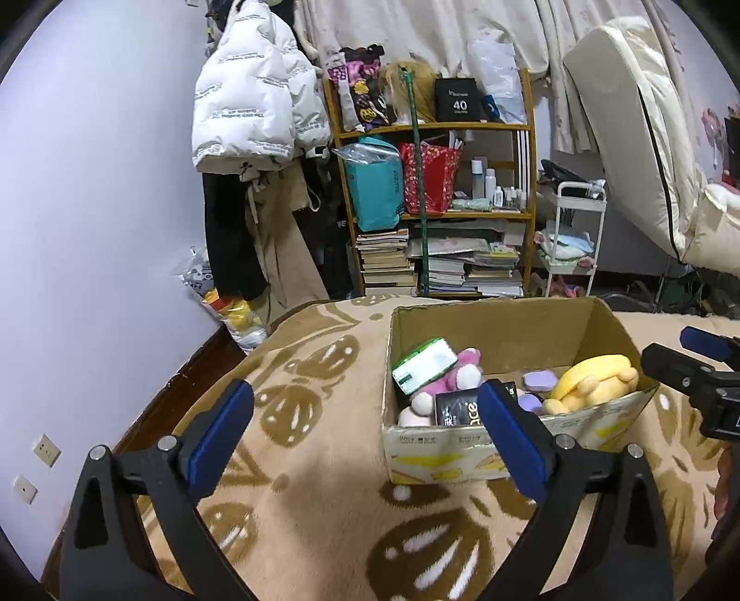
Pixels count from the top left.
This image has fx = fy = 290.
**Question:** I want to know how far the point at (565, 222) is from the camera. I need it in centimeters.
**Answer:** roughly 91.4 cm

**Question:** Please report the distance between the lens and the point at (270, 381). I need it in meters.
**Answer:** roughly 0.394 m

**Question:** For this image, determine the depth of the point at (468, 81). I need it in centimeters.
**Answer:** roughly 69.6 cm

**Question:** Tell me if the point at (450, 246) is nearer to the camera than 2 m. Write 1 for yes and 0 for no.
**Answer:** 1

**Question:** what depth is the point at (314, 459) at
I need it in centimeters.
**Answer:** roughly 26.8 cm

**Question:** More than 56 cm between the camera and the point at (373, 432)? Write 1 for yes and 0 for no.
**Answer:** 0

